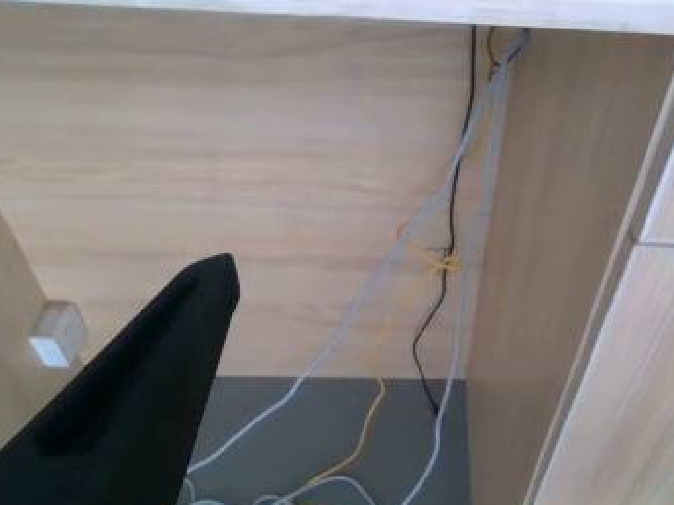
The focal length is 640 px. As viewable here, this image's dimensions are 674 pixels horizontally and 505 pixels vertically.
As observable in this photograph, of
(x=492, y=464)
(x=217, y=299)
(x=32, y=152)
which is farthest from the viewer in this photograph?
(x=32, y=152)

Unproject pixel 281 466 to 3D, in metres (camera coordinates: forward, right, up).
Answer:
(1.024, -0.085, -0.340)

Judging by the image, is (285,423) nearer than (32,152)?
No

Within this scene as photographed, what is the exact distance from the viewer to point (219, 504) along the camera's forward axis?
3.263ft

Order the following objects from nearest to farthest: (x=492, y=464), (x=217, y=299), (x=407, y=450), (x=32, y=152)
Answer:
(x=217, y=299) < (x=492, y=464) < (x=32, y=152) < (x=407, y=450)

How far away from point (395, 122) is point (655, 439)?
1.566 feet

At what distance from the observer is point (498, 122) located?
74.5 centimetres

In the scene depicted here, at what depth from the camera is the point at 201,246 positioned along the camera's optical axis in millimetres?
973

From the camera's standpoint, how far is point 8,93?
825 mm

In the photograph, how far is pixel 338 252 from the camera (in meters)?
0.942

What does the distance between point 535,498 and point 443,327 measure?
480 millimetres

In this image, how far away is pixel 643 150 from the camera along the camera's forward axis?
32.2 cm

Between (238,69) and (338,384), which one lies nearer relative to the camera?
(238,69)

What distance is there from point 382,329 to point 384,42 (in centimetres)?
46.9

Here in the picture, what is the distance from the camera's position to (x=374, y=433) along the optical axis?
104.6cm

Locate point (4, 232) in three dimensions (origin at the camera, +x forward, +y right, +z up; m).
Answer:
(0.952, -0.439, 0.022)

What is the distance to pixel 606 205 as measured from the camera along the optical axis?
0.376 meters

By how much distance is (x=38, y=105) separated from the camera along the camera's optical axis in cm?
83.1

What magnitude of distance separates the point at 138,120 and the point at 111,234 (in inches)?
7.98

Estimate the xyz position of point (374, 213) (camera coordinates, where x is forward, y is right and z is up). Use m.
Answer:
(0.884, 0.052, 0.050)

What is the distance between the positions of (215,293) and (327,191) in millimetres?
752

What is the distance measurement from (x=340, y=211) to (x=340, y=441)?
15.41 inches
